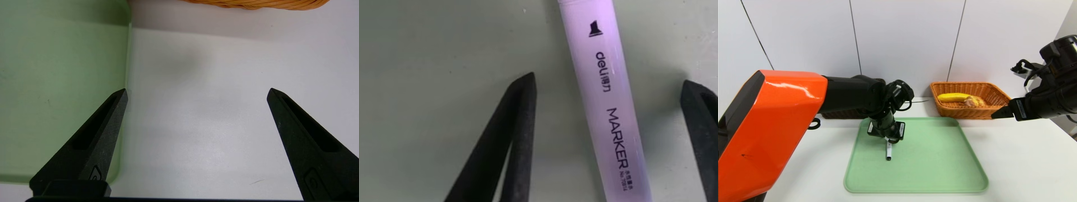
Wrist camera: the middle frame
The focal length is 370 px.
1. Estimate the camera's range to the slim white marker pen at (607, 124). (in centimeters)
11.3 centimeters
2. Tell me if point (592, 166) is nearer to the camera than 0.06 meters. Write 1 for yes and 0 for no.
0
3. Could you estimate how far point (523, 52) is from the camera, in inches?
4.9 inches
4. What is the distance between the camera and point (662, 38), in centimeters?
11.9 centimeters
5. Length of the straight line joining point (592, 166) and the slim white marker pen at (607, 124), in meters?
0.028 meters
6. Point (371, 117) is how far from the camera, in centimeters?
13.6 centimeters
